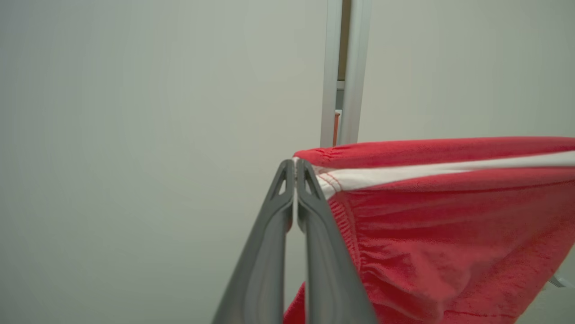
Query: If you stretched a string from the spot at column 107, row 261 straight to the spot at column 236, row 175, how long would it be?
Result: 35.9 centimetres.
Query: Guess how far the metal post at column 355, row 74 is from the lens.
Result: 44.7 centimetres.
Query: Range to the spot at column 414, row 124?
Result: 48.6 centimetres.
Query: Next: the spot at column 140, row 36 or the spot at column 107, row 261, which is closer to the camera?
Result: The spot at column 140, row 36.
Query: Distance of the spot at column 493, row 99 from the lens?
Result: 49.6 centimetres.
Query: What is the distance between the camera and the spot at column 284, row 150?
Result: 46.7 centimetres.
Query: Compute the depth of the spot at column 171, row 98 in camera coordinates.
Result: 41.4 centimetres.
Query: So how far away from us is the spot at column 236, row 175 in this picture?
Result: 46.7 centimetres.
